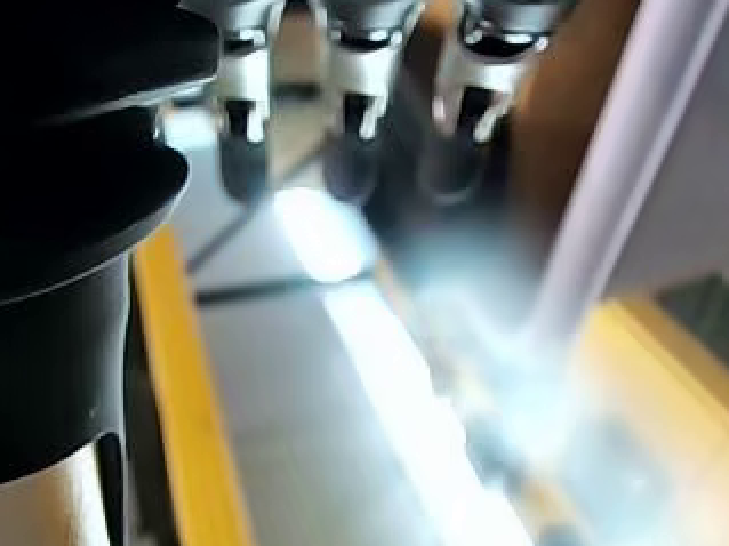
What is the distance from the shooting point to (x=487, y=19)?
5.12 inches

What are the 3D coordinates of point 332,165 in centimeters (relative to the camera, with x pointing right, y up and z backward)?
(-0.9, 2.7, -18.2)

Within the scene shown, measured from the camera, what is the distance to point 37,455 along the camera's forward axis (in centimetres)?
6.0

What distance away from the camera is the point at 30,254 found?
5.1 cm

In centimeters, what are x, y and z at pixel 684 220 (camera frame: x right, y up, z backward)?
(16.3, 2.6, -39.1)

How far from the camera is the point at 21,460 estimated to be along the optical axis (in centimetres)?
5.9

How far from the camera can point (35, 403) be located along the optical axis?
0.189 feet

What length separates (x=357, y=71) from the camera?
161mm

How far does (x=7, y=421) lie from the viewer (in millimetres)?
57

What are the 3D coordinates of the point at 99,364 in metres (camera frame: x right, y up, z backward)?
(-0.025, -0.009, -0.063)

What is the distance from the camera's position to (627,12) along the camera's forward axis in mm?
332

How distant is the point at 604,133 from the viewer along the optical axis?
34.0 cm
